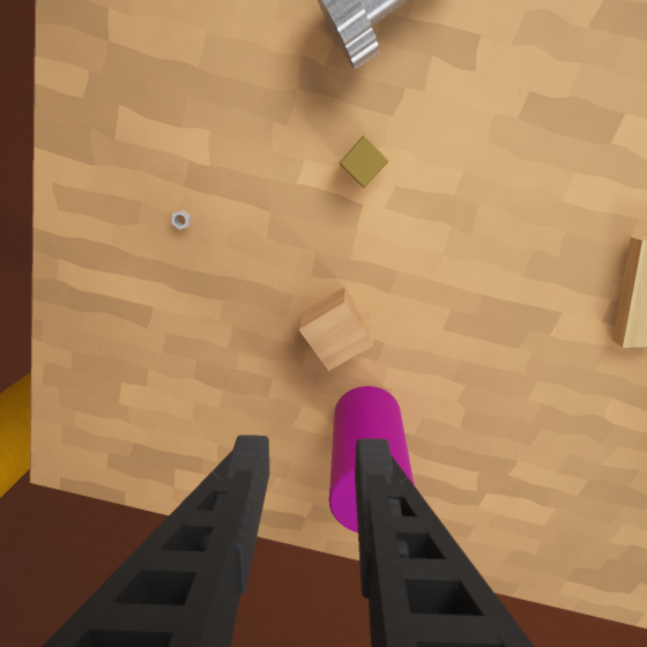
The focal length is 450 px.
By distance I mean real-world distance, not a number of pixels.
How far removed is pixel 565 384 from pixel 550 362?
0.020 metres

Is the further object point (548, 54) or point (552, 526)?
point (552, 526)

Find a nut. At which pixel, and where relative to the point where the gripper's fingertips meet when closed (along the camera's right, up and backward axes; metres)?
(176,220), offset (-0.084, 0.090, -0.167)

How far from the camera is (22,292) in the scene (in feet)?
3.129

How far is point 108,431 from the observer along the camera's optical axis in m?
0.329

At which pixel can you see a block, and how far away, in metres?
(336, 328), 0.256 metres

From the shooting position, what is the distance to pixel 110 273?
11.20 inches

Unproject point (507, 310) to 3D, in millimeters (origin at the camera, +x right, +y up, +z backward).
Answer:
(113, 8, -279)

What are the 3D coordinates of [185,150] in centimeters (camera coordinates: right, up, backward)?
(-7.8, 9.7, -25.5)

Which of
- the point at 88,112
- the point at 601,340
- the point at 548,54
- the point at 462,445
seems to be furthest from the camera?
the point at 462,445

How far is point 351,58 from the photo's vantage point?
0.687ft

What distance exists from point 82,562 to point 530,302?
1.402 meters

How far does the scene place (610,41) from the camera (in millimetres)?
225

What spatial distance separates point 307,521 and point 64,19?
352 mm

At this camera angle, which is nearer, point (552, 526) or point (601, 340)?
point (601, 340)

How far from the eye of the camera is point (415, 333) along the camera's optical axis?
0.287 meters

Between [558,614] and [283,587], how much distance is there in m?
0.734

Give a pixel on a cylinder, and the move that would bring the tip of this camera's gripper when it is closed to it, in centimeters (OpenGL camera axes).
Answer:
(351,424), offset (1.9, -2.9, -16.4)

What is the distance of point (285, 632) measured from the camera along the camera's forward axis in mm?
1290

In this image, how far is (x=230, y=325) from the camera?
0.293 meters
